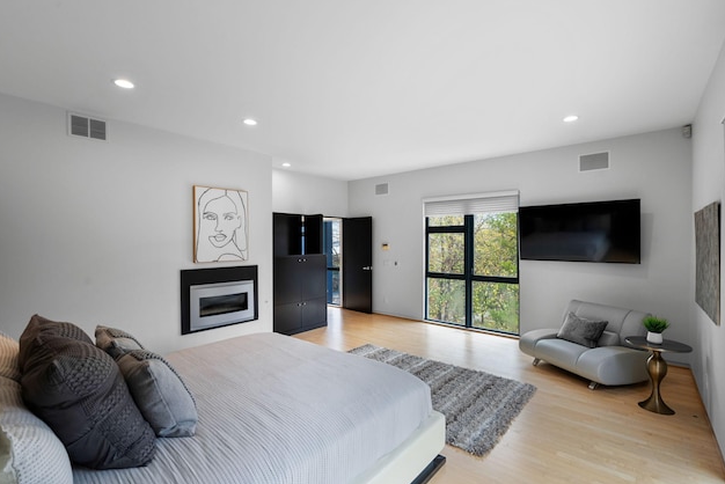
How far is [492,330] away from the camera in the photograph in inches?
218

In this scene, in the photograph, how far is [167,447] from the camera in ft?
4.62

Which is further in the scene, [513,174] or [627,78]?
[513,174]

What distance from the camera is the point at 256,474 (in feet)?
4.32

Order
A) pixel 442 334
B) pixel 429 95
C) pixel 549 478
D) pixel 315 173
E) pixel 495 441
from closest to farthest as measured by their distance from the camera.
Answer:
pixel 549 478 < pixel 495 441 < pixel 429 95 < pixel 442 334 < pixel 315 173

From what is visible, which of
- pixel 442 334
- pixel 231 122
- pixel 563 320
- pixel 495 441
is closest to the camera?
pixel 495 441

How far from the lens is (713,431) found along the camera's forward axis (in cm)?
258

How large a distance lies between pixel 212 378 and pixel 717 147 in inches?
157

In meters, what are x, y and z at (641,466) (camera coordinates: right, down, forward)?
(1.87, 1.50, 2.26)

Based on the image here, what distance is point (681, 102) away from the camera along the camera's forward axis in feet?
10.6

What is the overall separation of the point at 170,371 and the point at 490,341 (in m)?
4.55

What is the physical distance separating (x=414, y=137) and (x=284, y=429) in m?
3.61

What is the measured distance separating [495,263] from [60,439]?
540cm

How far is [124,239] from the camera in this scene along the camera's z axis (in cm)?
369

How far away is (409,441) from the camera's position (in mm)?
1996

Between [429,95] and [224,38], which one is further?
[429,95]

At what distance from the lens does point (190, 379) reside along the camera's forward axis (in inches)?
84.8

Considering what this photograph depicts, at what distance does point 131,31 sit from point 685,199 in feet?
18.2

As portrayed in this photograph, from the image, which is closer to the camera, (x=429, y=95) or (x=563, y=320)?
(x=429, y=95)

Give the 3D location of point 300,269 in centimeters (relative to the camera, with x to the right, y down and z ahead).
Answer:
(-105, 46, 579)

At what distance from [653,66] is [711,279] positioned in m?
1.68

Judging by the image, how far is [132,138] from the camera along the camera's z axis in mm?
3770

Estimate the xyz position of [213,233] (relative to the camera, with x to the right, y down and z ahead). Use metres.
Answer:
(-1.93, -0.11, 4.41)
